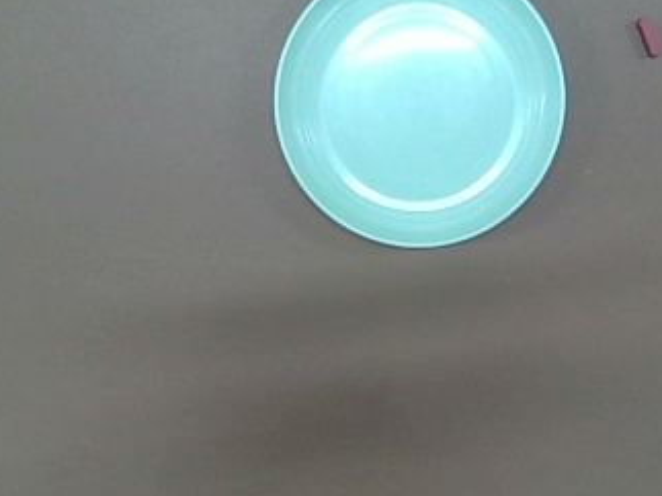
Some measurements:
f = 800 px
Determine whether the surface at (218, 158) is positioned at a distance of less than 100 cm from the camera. yes
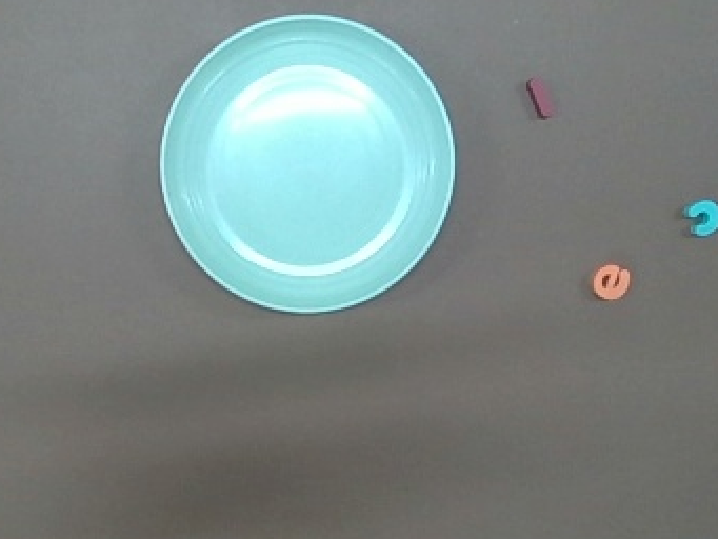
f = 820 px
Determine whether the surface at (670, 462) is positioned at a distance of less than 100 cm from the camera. yes
